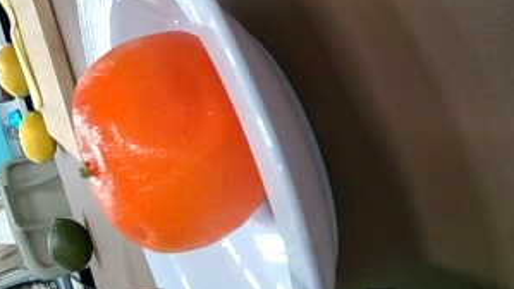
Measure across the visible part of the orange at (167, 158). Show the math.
Actual size ≈ 6.8 cm
Edges: (119, 45), (204, 244)
Size in pixels = sqrt((204 - 119)^2 + (244 - 45)^2) = 216 px
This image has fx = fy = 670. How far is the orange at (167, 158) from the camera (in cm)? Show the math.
Depth = focal length * actual size / size in pixels = 670 * 6.8 / 216 = 21.1 cm
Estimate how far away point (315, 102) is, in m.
0.199
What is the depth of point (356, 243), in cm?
20.1
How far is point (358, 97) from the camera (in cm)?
17.7
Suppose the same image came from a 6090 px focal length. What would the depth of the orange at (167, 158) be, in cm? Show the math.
Depth = focal length * actual size / size in pixels = 6090 * 6.8 / 216 = 191.7 cm
